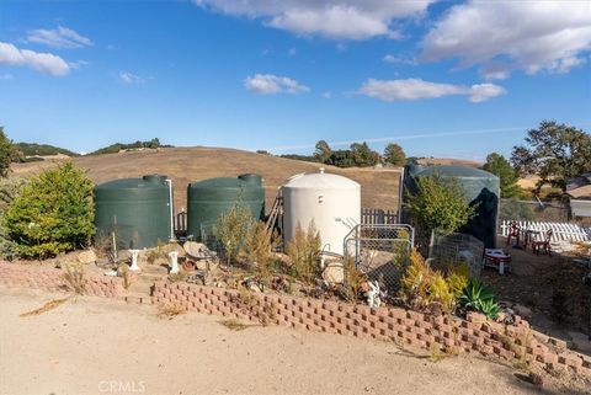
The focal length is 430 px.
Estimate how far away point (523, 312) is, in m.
7.68
